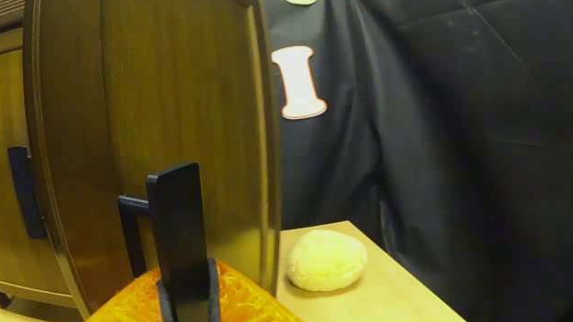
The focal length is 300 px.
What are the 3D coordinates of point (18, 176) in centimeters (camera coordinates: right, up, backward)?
(-32.9, -3.1, -25.1)

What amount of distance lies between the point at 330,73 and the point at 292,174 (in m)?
0.508

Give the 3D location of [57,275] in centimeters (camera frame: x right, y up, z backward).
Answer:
(-33.5, -22.0, -32.0)

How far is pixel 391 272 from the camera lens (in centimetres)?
65.7

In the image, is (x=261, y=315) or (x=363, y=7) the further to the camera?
(x=363, y=7)

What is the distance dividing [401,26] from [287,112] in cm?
59.8

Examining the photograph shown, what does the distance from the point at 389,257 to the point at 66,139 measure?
80.1 centimetres

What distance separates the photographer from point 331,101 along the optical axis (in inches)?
48.10

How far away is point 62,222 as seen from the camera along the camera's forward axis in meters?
0.098

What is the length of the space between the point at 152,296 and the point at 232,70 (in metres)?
0.240

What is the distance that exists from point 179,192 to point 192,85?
0.397 feet

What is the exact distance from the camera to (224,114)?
0.836 feet

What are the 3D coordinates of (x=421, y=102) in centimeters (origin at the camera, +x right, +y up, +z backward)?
(46.4, 20.2, -88.4)

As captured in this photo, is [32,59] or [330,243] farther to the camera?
[330,243]

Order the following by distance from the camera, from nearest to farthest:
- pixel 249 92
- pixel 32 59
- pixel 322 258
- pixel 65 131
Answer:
pixel 32 59, pixel 65 131, pixel 249 92, pixel 322 258

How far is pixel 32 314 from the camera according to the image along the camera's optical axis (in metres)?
0.350

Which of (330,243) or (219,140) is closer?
(219,140)

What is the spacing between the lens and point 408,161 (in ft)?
3.239

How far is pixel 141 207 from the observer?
0.435 feet

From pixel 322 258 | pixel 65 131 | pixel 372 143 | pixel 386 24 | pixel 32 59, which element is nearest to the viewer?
pixel 32 59

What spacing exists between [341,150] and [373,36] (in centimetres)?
55.6

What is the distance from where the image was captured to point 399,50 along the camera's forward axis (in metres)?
0.923

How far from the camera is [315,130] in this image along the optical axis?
48.15 inches
